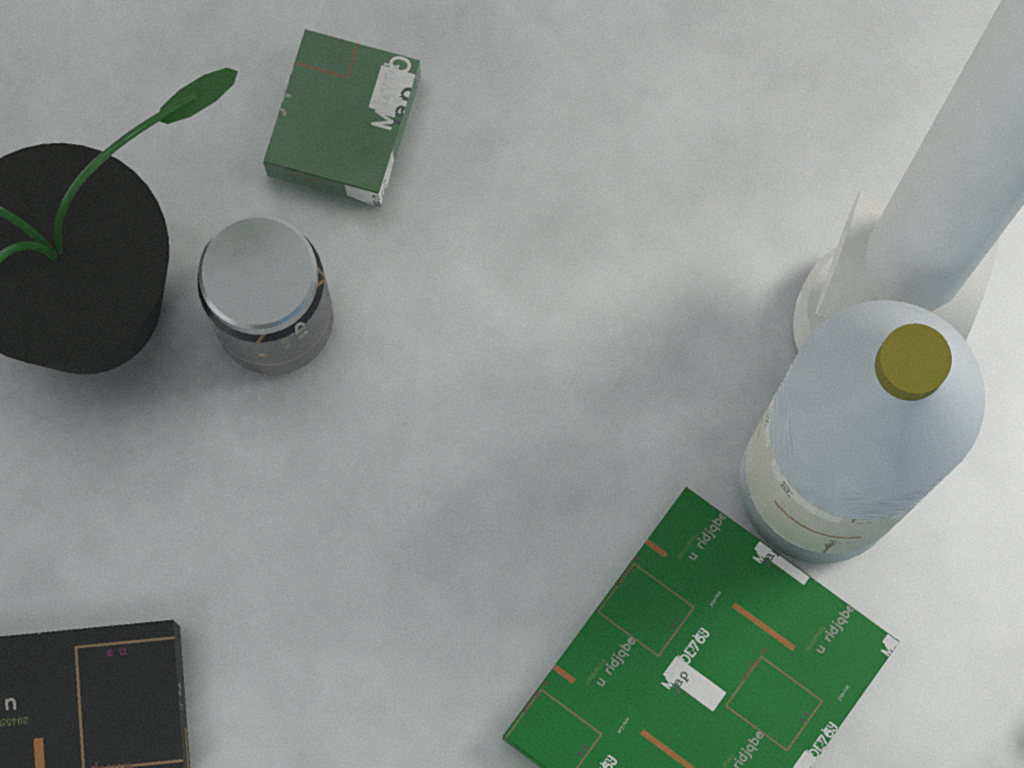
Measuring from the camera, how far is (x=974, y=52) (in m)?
0.96

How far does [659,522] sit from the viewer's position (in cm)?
132.3

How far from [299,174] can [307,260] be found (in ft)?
0.36

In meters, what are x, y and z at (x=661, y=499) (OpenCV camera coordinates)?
(0.080, 0.062, 1.352)

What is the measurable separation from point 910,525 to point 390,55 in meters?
0.38

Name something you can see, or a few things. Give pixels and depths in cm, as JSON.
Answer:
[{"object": "jar", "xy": [265, 294], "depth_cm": 126.5}]

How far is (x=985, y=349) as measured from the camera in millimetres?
1371

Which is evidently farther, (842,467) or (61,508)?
(61,508)

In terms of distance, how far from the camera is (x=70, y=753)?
1.29m

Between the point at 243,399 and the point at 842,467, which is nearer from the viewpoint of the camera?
the point at 842,467

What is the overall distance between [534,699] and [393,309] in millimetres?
228

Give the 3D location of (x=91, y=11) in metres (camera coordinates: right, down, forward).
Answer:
(-0.234, -0.208, 1.406)

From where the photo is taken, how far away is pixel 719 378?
1366 millimetres

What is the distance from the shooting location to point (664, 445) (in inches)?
53.48

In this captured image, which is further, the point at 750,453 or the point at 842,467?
the point at 750,453

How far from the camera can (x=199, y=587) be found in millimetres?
1341

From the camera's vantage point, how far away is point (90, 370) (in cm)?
133.3

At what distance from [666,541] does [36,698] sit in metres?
0.34
